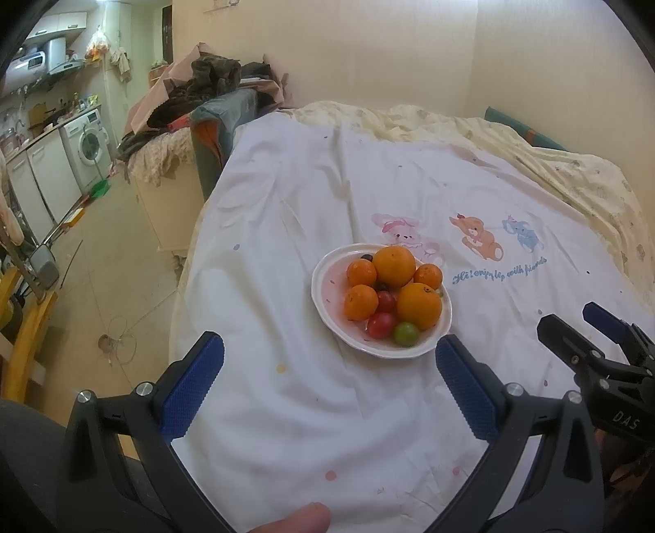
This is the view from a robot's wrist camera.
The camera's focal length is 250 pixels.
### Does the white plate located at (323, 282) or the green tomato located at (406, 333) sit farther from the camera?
Looking at the white plate located at (323, 282) and the green tomato located at (406, 333), the one further back is the white plate.

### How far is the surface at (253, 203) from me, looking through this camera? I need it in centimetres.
From where the picture was taken, the surface at (253, 203) is about 43.4 centimetres away.

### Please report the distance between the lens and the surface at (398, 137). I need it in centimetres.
The photo places the surface at (398, 137) at a depth of 87.9 centimetres.

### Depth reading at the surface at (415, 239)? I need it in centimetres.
The depth at the surface at (415, 239) is 43.7 centimetres.

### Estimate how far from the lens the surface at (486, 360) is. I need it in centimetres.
The depth at the surface at (486, 360) is 26.8 centimetres.

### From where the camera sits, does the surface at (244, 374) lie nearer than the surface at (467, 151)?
Yes.

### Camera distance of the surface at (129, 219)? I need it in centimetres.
The surface at (129, 219) sits 124.3 centimetres from the camera.

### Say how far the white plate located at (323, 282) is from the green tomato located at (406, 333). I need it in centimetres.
distance from the white plate located at (323, 282) to the green tomato located at (406, 333) is roughly 12.8 centimetres

